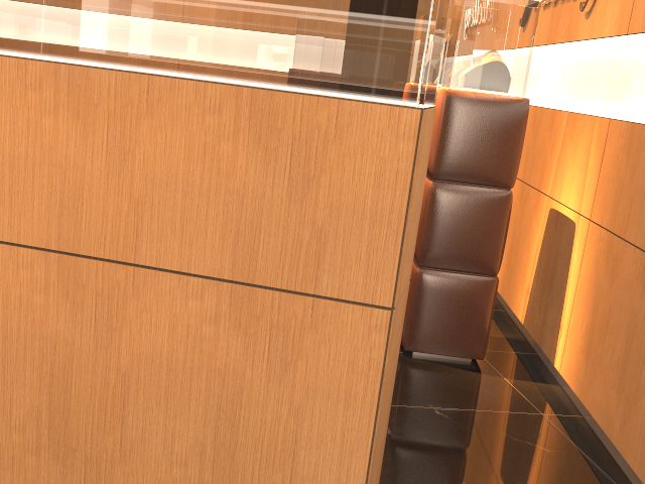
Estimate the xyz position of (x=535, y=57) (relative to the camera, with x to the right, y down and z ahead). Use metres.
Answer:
(1.49, -1.29, 6.41)

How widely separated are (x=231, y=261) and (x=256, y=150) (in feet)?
1.00

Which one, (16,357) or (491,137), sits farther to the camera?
(491,137)

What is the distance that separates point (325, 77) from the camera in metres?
2.27

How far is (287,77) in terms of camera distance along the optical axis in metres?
2.28

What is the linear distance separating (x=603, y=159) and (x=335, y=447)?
8.94 ft

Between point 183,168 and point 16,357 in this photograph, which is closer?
point 183,168

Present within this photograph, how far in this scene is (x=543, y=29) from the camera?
626 cm

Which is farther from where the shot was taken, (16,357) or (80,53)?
(16,357)

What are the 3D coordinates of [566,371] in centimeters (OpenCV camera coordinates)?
(127, 67, 466)

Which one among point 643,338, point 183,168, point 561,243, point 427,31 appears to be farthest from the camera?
point 561,243

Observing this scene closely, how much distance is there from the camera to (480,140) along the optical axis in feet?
15.8

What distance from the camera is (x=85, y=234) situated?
2459mm

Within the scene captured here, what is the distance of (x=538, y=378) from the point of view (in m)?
4.98

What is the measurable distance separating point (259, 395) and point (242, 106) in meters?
0.78

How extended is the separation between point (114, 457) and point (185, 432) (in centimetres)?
24

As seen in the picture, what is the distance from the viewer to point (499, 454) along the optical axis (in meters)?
3.85

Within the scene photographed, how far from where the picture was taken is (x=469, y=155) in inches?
191

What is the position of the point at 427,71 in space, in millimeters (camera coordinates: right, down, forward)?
(256, -415, 2217)

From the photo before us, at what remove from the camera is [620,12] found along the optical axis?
4622 millimetres

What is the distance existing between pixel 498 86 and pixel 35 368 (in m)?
3.10

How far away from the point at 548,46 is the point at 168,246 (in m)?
4.33

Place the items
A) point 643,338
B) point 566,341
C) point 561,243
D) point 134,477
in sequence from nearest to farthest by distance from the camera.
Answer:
point 134,477, point 643,338, point 566,341, point 561,243
